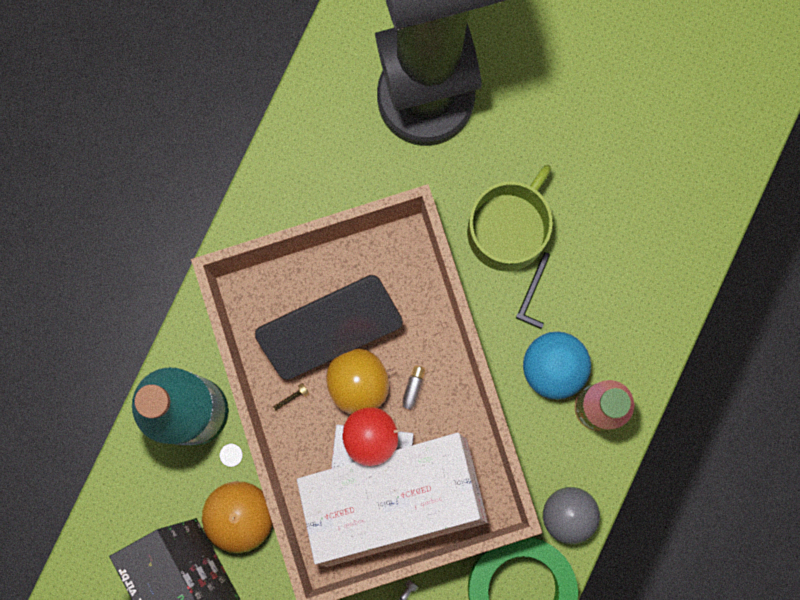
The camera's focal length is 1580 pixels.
Q1. The coin at pixel (231,455) and the bottle at pixel (604,405): distance in cm? Number only.
A1. 42

Q2. how far away is the bottle at pixel (604,405) from the camera in this shot
Use cm. Number only.
A2. 160

Q3. From the camera, how far is the ball at pixel (571,515) in cm? Number only.
A3. 168

Q4. How far apart are the bolt at pixel (292,397) and the ball at pixel (571,515) in real space, point to point in cm? Number only.
A4. 33

